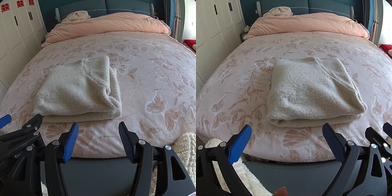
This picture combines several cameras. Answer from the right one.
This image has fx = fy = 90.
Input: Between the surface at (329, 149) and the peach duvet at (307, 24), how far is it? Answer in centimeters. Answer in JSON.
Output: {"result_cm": 107.5}
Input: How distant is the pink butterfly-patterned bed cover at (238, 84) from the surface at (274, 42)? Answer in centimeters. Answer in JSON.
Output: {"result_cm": 46.4}
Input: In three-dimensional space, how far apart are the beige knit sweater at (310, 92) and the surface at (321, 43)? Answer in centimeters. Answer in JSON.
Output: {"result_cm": 54.9}
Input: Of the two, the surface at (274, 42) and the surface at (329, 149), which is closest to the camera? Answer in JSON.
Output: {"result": "surface at (329, 149)"}
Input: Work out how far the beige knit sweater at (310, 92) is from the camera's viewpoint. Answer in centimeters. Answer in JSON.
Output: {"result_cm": 20.9}
